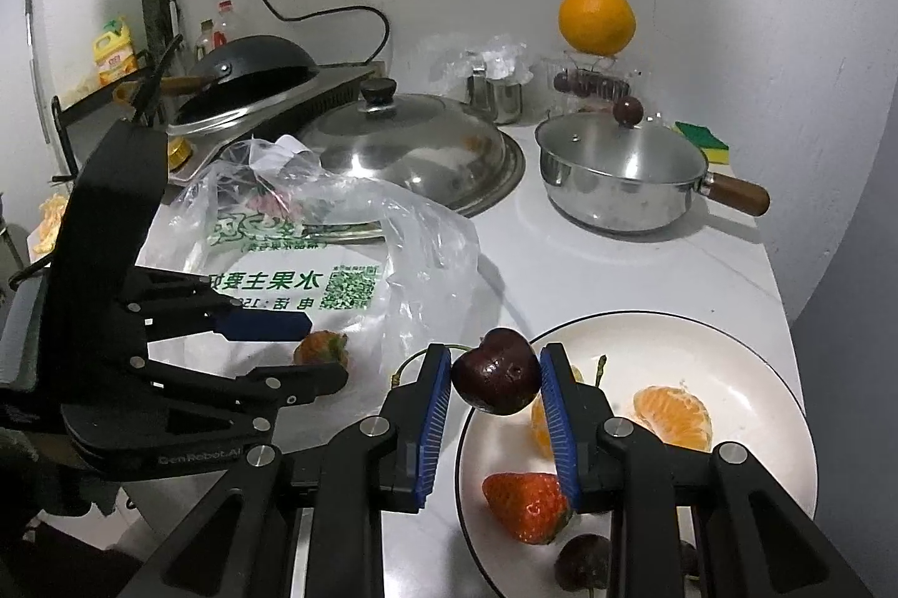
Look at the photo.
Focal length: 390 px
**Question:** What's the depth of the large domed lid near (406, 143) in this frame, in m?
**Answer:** ~0.362 m

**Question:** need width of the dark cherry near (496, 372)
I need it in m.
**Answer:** ~0.027 m

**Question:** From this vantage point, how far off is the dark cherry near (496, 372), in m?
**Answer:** ~0.111 m

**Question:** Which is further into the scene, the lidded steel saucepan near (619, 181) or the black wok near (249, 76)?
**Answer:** the black wok

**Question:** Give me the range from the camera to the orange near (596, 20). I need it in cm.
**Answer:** ~36.6 cm

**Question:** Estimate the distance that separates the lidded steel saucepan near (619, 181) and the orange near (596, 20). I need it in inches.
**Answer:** ~8.8 in

